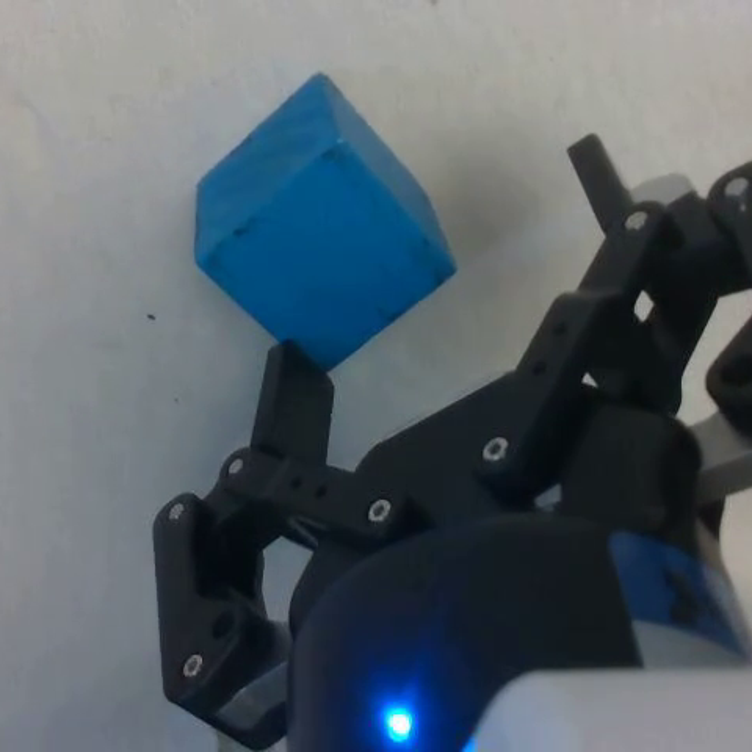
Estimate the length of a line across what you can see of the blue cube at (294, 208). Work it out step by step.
True span: about 6.6 cm
Endpoints: (240, 145), (392, 321)
Apparent span = sqrt((392 - 240)^2 + (321 - 145)^2) = 233 px
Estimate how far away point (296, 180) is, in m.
0.228
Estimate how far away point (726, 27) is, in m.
0.268
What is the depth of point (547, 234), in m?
0.299
